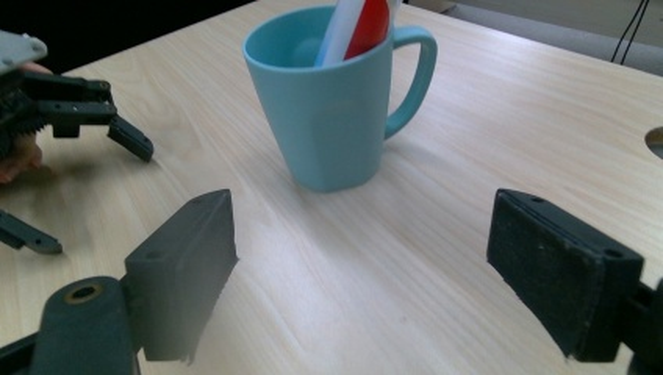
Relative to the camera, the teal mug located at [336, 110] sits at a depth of 187 millimetres.
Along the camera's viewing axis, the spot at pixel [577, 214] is 211 millimetres out.
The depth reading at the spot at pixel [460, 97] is 307 millimetres.
